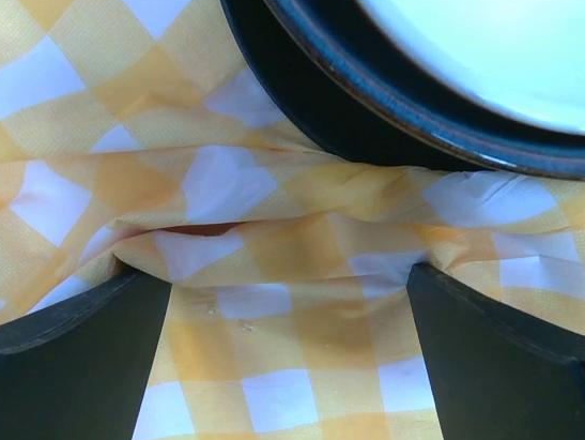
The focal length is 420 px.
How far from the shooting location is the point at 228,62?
0.133 m

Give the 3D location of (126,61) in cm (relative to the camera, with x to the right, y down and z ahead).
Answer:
(-5.2, -5.0, 13.2)

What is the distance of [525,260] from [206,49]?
0.127m

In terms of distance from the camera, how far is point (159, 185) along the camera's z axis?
13.7cm

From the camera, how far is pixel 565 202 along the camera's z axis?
0.424 feet

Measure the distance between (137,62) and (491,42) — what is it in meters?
0.106

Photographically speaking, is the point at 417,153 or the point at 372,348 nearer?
the point at 417,153

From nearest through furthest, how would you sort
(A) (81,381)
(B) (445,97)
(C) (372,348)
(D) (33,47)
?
(A) (81,381)
(B) (445,97)
(D) (33,47)
(C) (372,348)

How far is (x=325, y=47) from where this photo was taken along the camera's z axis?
10.7 cm

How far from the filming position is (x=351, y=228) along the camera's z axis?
0.458ft

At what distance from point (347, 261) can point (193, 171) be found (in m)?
0.059

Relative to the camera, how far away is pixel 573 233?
134mm

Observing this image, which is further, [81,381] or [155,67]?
[155,67]

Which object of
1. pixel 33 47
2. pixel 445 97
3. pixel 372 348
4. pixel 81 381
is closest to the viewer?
pixel 81 381

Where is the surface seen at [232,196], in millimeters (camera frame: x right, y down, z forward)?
(-19, -7, 132)

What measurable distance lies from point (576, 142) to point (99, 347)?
135 mm

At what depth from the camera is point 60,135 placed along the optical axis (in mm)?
134

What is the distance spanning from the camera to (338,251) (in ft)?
0.462

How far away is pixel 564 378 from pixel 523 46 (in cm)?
9.3

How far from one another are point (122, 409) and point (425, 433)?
113 mm

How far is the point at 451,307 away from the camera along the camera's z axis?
11.1cm

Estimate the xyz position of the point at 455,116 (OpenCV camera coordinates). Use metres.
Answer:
(0.044, -0.028, 0.113)
